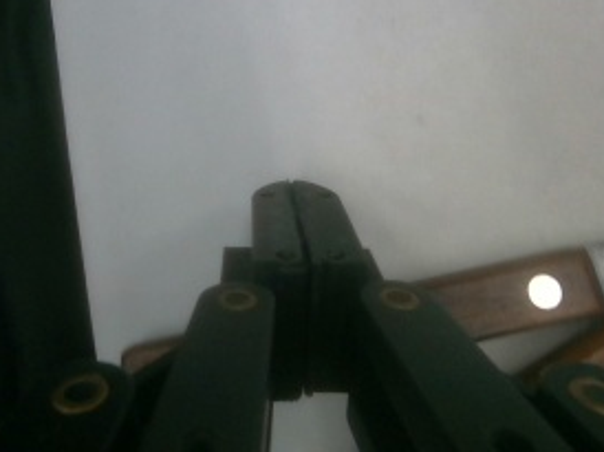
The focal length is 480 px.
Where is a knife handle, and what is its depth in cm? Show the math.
Position in the image: (483, 296)
Edge pixels: (507, 264), (520, 328)
Size in the image = √((520 - 507)² + (328 - 264)²) = 65 px
Physical size ≈ 1.3 cm
Distance from the camera = focal length × physical size / size in the image = 480 × 1.3 / 65 = 9.6 cm
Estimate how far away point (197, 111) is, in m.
0.122
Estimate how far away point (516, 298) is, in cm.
9.8
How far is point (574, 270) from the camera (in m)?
0.096
